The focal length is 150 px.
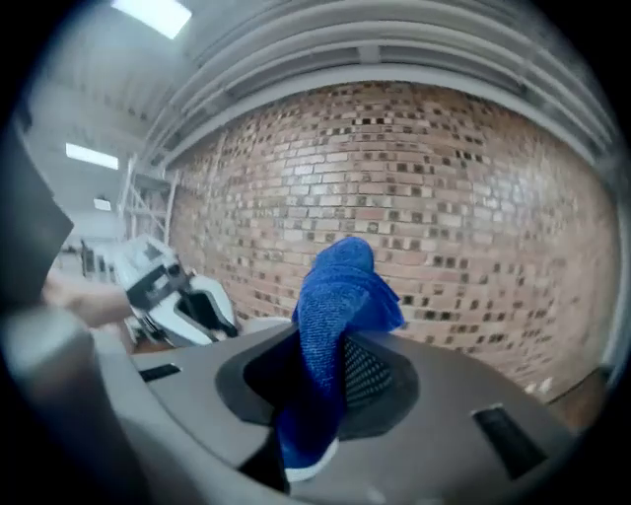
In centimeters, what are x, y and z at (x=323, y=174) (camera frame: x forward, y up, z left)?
(72.9, 39.3, -3.5)

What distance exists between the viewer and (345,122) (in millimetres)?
693

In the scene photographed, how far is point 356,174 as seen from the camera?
671mm

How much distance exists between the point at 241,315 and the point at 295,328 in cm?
105.7

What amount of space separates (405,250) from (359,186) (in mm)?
361

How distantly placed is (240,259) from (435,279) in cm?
109.6

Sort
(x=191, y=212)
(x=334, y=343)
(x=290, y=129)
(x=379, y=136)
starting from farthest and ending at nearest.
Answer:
(x=191, y=212) → (x=290, y=129) → (x=379, y=136) → (x=334, y=343)

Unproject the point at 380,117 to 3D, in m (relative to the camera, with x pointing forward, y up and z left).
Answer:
(0.627, 0.729, -0.349)

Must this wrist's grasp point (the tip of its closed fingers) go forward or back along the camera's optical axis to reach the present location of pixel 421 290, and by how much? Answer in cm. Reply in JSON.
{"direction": "forward", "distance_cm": 45.1}

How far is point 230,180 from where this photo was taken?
988mm

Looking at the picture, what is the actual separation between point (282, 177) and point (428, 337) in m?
1.144

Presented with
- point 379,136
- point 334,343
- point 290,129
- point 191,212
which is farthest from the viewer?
point 191,212

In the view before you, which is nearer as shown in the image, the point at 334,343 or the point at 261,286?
the point at 334,343

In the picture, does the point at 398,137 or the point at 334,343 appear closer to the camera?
the point at 334,343

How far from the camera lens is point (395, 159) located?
605mm

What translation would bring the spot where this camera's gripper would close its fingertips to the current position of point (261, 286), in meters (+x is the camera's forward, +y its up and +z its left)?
(0.743, -0.176, 0.329)

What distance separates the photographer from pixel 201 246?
1097mm

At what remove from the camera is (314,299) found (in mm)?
98

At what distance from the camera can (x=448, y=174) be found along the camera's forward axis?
1.692ft

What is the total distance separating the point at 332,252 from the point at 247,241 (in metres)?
0.893

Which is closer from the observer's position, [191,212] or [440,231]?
[440,231]

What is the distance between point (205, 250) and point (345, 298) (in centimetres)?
136.6

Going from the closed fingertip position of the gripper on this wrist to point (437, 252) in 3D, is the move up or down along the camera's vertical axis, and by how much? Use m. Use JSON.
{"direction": "up", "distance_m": 0.039}

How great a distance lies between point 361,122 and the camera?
66.3cm

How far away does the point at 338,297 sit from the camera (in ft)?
0.319

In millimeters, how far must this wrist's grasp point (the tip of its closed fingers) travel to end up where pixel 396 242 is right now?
616

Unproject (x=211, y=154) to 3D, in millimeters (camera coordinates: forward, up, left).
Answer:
(1128, 931, 1043)
